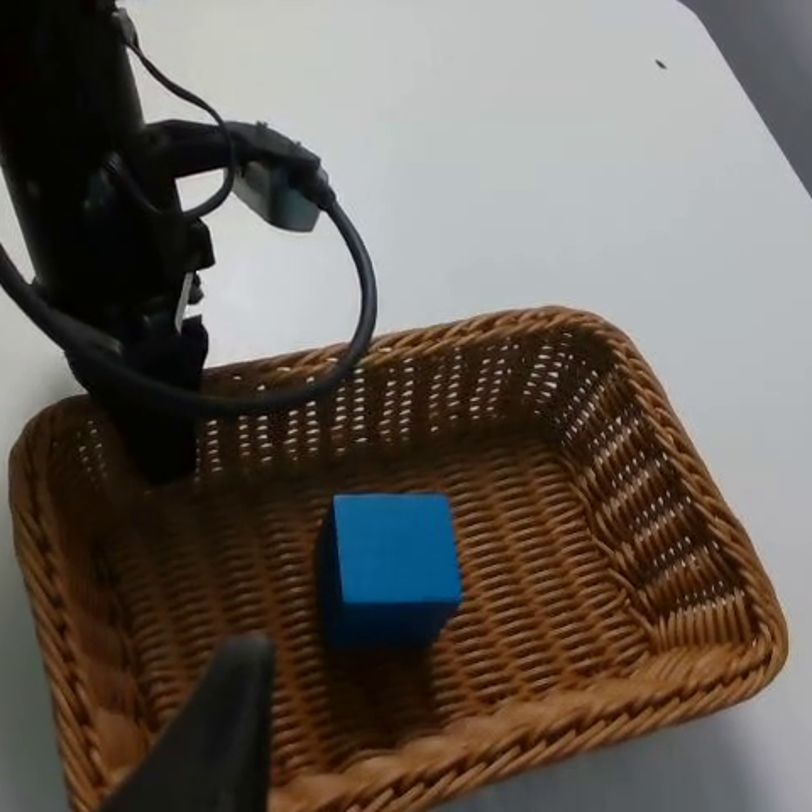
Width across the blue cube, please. Around 2.4in across.
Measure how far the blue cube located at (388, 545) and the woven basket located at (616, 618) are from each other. Roughly 5.3in.
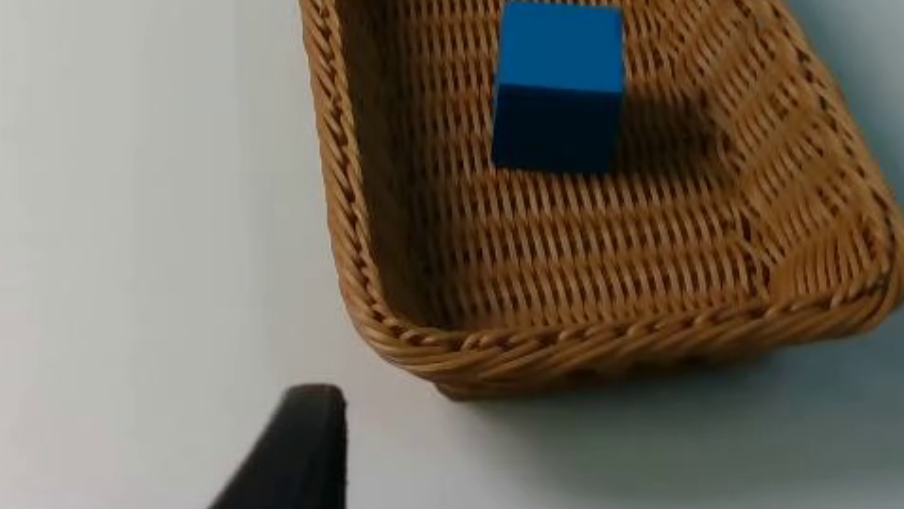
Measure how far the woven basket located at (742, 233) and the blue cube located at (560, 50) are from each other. Roughly 4.1in.
